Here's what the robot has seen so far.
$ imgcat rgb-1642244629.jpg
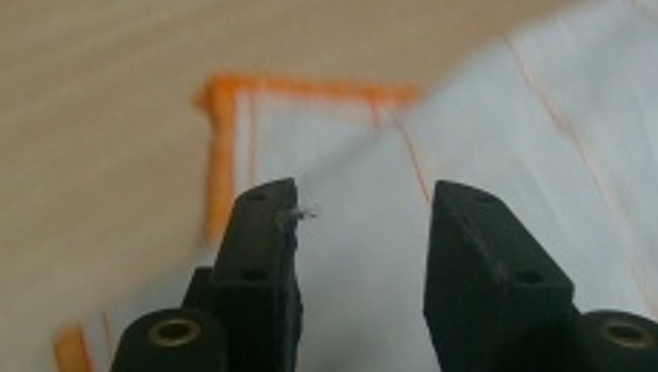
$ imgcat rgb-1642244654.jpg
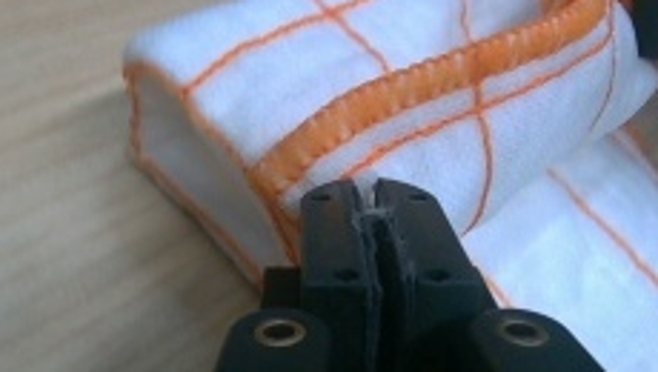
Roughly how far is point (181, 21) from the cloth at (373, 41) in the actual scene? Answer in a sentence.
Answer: The cloth at (373, 41) lies at a distance from point (181, 21) of about 4.6cm.
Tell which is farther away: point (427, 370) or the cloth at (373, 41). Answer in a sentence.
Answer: Comparing how far point (427, 370) and the cloth at (373, 41) are from the camera, the farther is the cloth at (373, 41).
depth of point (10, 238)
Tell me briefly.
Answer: The picture puts point (10, 238) at a depth of 12.5cm.
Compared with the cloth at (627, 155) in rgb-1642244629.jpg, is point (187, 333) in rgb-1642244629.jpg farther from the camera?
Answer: No.
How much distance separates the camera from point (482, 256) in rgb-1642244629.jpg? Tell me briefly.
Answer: Point (482, 256) in rgb-1642244629.jpg lies at roughly 7.6cm from the camera.
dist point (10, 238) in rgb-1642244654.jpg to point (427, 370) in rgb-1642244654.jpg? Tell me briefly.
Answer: Point (10, 238) in rgb-1642244654.jpg and point (427, 370) in rgb-1642244654.jpg are 9.3cm apart.
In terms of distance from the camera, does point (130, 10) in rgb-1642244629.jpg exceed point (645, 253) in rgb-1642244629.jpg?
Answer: Yes.
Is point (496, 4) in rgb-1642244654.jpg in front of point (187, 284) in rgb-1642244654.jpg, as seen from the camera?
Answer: No.
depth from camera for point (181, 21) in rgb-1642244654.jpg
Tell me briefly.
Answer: The camera is separated from point (181, 21) in rgb-1642244654.jpg by 12.1cm.
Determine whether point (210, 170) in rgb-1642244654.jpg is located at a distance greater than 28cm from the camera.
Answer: No.
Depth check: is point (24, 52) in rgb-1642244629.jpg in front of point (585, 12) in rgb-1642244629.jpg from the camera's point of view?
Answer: Yes.
